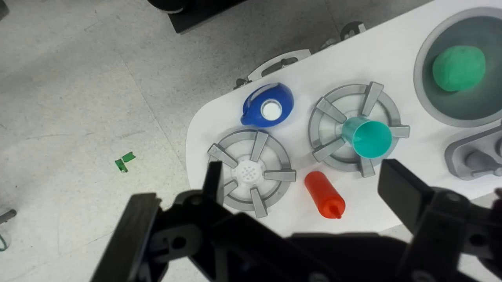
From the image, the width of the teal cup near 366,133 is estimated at 3in.
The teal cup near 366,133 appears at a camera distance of 15in.
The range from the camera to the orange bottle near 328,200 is 14in.
